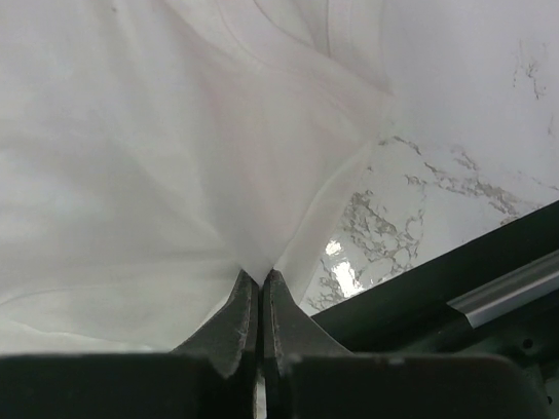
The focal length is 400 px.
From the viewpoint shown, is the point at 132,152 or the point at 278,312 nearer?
the point at 278,312

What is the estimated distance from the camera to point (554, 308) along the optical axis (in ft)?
0.734

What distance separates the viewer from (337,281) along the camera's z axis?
0.701ft

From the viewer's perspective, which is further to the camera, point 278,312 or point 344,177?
point 344,177

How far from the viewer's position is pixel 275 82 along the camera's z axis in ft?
0.632

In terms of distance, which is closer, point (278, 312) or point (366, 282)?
point (278, 312)

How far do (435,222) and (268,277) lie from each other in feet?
0.394

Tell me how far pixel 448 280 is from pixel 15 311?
0.751 ft

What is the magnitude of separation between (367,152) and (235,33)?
0.279ft

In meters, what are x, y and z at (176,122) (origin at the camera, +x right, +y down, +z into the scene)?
(-0.049, -0.041, 0.189)

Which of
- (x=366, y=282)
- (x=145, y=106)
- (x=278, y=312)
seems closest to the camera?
(x=278, y=312)

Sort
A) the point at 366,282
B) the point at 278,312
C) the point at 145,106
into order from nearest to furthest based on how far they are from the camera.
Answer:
the point at 278,312
the point at 145,106
the point at 366,282

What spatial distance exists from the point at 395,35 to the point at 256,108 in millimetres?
76

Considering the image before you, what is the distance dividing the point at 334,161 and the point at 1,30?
16.2 cm

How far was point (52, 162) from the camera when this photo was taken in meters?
0.186

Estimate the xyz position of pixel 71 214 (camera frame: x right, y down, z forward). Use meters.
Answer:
(-0.100, 0.002, 0.190)

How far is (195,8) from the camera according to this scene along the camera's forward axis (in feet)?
0.604

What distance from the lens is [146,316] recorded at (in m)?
0.201

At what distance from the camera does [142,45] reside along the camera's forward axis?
0.183 m

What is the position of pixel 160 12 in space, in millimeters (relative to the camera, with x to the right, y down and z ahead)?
(-54, -89, 182)

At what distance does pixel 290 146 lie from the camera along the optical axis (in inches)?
7.79

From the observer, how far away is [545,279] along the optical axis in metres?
0.228

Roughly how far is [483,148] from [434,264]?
66mm
